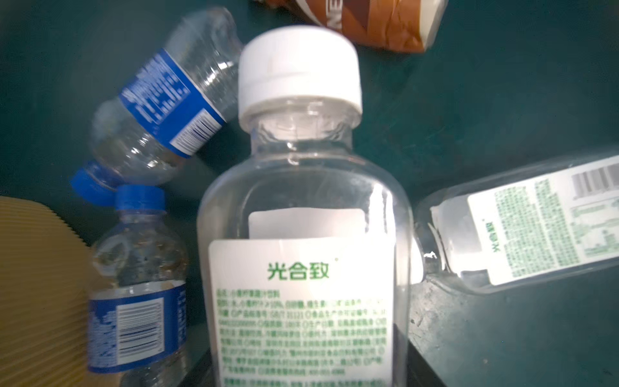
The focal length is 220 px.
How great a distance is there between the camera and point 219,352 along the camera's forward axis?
0.063 m

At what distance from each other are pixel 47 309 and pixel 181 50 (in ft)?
0.583

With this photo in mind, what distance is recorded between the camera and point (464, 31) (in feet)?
0.571

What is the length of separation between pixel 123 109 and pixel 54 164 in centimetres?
14.8

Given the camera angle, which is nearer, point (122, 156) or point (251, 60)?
point (251, 60)

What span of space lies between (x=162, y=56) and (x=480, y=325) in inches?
10.84

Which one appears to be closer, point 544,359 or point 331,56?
point 331,56

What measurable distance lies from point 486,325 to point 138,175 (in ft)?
0.868

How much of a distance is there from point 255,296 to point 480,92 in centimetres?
21.7

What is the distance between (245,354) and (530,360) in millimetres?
217

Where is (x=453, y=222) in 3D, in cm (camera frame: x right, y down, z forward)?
(9.4, 0.6, 13.7)

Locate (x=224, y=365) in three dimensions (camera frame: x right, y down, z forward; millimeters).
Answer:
(-23, 41, 63)

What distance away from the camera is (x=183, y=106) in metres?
0.134

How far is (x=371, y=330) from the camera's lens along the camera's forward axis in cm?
6.0

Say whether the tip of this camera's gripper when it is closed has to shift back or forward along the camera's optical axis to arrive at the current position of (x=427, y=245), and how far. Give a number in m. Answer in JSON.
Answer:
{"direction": "forward", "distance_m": 0.049}

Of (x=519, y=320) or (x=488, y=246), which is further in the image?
(x=519, y=320)

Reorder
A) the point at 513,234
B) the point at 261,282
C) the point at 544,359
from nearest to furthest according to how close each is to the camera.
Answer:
1. the point at 261,282
2. the point at 513,234
3. the point at 544,359

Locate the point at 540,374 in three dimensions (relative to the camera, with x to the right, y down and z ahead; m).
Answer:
(0.172, 0.109, 0.157)

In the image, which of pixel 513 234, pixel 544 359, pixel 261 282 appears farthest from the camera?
pixel 544 359

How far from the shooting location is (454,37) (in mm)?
175

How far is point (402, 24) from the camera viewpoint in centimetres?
13.2

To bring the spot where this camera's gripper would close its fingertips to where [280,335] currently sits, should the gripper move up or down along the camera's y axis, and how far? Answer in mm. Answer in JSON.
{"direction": "up", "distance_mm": 20}

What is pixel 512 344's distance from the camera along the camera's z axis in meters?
0.160

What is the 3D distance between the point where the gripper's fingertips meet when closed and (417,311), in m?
0.116

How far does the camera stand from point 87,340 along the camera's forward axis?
0.496 ft

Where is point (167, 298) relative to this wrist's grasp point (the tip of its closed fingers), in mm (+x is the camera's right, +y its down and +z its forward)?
(-91, 2, 52)

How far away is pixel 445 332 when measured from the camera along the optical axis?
0.165 meters
